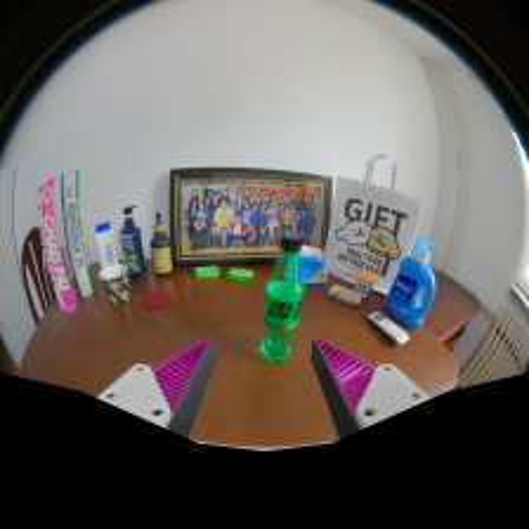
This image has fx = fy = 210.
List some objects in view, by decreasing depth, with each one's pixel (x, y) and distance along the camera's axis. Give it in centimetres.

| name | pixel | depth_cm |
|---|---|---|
| framed group photo | [218, 216] | 70.6 |
| green small packet | [237, 272] | 66.4 |
| green small packet | [206, 272] | 65.8 |
| white gift bag | [371, 230] | 60.2 |
| brown pump bottle | [161, 249] | 60.0 |
| dark blue pump bottle | [131, 234] | 54.4 |
| red round coaster | [157, 298] | 52.6 |
| white bottle | [102, 232] | 48.4 |
| patterned paper cup | [119, 294] | 45.7 |
| blue detergent bottle | [412, 294] | 45.3 |
| white remote control | [400, 336] | 40.0 |
| green soda bottle | [284, 291] | 30.6 |

